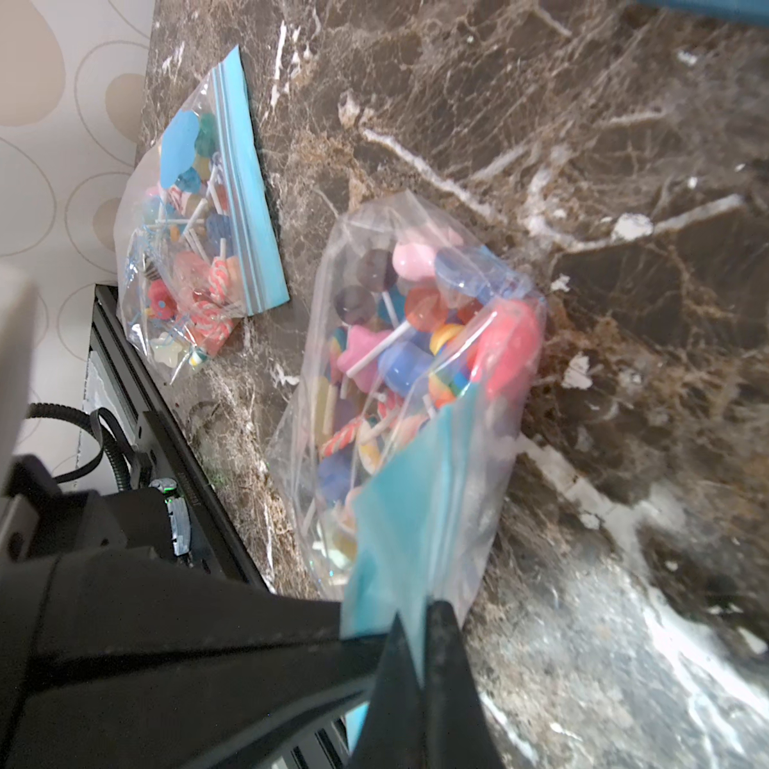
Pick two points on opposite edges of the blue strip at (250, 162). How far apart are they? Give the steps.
Real size ≈ 15.4 cm
Opposite edges: (236, 47), (269, 308)
Apparent size = sqrt((269 - 236)^2 + (308 - 47)^2) = 263 px
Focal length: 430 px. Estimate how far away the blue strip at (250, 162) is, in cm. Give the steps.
Depth = focal length * real size / apparent size = 430 * 15.4 / 263 = 25.2 cm
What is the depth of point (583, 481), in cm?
12.5
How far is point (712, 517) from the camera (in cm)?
10.5
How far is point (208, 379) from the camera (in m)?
0.29
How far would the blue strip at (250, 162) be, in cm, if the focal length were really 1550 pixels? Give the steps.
Depth = focal length * real size / apparent size = 1550 * 15.4 / 263 = 90.8 cm
